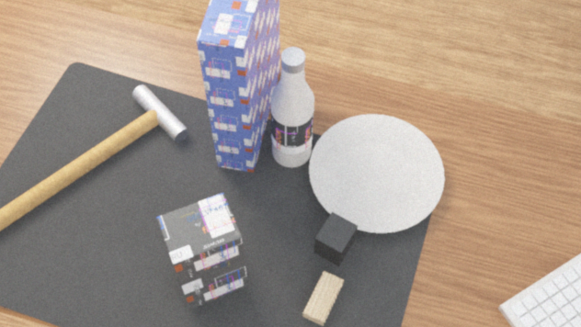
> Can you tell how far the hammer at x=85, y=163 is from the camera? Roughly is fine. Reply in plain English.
That's 101 cm.
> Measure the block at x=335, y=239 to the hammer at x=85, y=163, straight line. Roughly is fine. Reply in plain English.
~38 cm
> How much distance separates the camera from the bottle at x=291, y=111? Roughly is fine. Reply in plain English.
91 cm from the camera.
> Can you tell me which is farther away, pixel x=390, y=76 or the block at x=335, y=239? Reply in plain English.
Farther: pixel x=390, y=76
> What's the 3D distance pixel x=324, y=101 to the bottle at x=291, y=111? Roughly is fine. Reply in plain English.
Close to 20 cm.
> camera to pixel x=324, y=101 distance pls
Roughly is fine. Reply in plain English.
Depth: 110 cm.
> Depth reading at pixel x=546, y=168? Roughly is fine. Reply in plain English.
Its depth is about 104 cm.
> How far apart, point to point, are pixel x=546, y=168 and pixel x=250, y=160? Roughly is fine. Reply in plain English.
Approximately 46 cm.
